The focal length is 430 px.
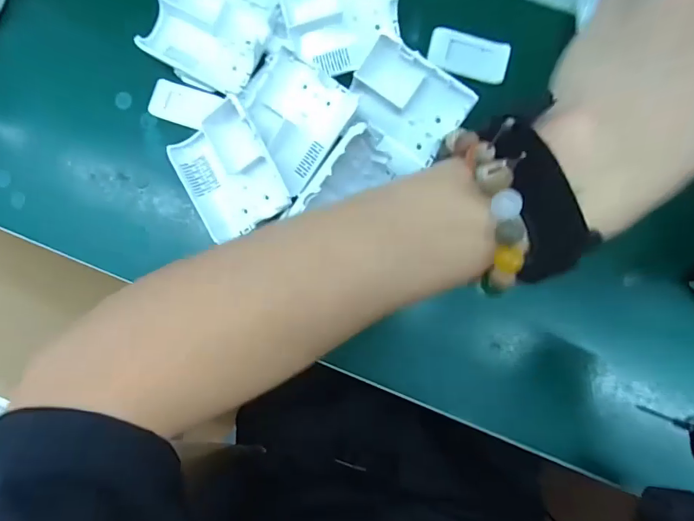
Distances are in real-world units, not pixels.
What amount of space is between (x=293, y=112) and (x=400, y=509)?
0.30 metres

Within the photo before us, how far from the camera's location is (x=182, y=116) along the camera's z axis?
0.33m

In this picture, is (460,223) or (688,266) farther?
(688,266)

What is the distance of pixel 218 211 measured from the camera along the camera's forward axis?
0.31 metres

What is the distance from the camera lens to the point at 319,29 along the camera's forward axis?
31.7 cm

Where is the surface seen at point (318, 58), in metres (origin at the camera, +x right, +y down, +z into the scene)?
(-0.023, -0.147, 0.324)

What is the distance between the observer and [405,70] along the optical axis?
30.1 centimetres

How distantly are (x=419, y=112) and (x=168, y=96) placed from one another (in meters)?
0.19

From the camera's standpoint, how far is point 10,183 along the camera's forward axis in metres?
0.32

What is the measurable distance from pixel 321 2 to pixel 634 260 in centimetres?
28.2

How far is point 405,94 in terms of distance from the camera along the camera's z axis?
0.30 m

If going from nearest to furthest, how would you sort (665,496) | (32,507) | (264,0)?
(32,507), (665,496), (264,0)

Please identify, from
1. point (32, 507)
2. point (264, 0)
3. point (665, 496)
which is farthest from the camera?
point (264, 0)

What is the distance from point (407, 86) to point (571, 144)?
0.16 meters

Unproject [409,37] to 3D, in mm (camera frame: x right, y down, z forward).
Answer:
(43, -160, 328)

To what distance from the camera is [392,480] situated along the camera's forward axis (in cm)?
33.6

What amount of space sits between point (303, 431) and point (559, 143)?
323 mm

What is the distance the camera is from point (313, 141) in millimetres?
308

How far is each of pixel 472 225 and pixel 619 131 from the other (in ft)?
0.21

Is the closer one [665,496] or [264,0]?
[665,496]

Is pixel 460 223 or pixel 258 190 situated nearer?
pixel 460 223

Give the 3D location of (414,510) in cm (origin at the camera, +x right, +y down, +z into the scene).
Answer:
(5.0, 19.0, 31.5)

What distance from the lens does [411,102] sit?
0.31 m
